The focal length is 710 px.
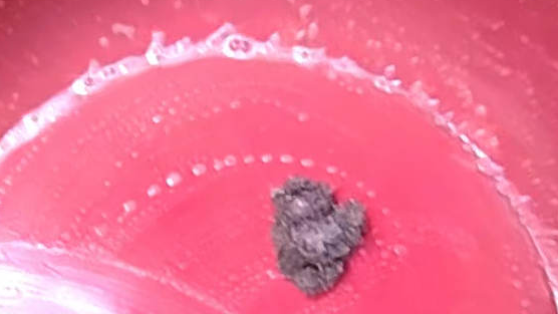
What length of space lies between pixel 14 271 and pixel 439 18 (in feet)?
1.249

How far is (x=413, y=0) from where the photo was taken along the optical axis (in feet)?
1.873

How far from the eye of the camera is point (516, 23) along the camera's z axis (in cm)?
54.2

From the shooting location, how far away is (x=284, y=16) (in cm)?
59.8

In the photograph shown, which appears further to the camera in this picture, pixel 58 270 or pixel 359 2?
pixel 359 2

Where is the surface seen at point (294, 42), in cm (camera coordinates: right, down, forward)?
(1.3, -9.6, 60.2)

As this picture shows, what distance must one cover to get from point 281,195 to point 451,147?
0.151 m

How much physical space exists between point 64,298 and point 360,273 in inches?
8.77

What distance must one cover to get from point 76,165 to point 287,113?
174 mm

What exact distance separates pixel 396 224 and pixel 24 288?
28.8 centimetres

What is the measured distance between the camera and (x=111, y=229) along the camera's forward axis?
1.759 ft

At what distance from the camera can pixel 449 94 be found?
0.590 m

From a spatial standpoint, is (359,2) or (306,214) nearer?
(306,214)

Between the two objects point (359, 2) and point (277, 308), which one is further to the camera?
point (359, 2)

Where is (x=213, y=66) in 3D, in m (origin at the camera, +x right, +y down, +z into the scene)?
(-0.055, -0.075, 0.590)

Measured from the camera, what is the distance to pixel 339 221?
1.698ft

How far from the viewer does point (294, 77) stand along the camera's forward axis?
593 mm

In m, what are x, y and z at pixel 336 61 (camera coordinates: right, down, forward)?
(0.048, -0.080, 0.603)

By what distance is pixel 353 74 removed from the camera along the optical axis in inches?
23.61

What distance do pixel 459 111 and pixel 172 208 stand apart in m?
0.244

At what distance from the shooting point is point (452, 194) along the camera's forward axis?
575 millimetres
